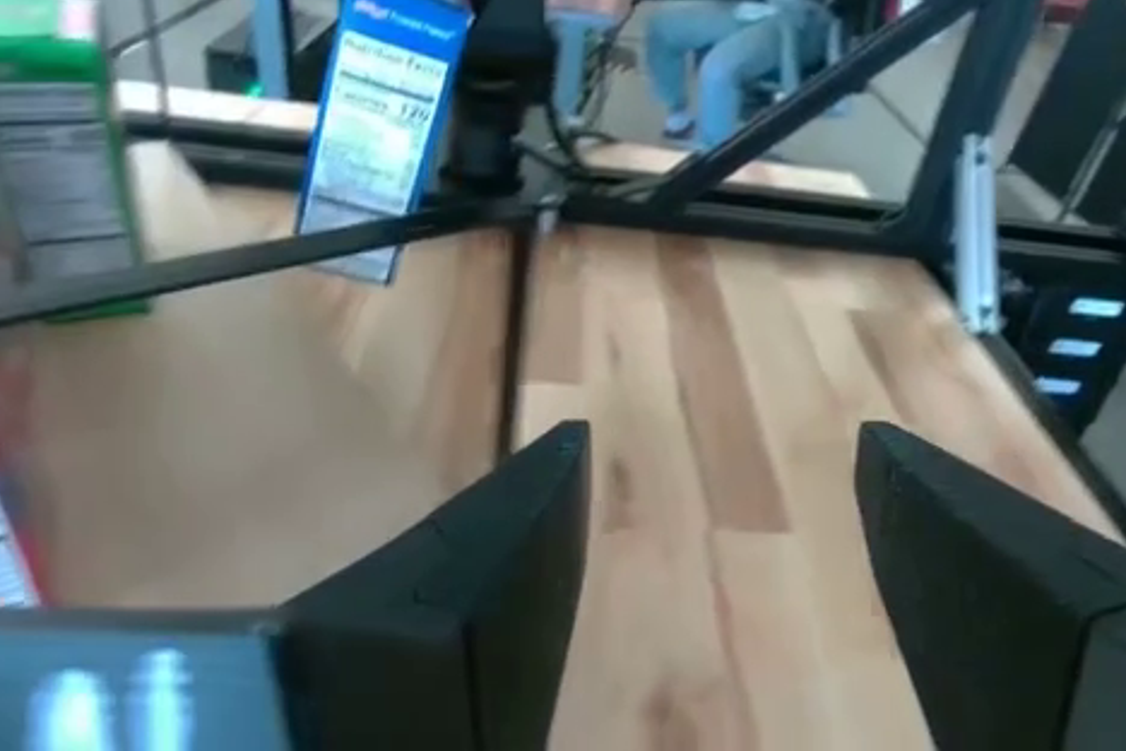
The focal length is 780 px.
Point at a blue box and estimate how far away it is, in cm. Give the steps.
Pixel: (405, 18)
Endpoints: (329, 77), (448, 107)
Size in pixels = √((448 − 329)² + (107 − 77)²) = 123 px
Actual size ≈ 4.6 cm
Distance = focal length × actual size ÷ size in pixels = 780 × 4.6 ÷ 123 = 29.2 cm
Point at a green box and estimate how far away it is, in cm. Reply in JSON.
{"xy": [25, 49], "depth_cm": 28.7}
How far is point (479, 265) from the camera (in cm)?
53.0
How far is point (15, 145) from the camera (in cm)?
29.8
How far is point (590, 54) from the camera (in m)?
1.776
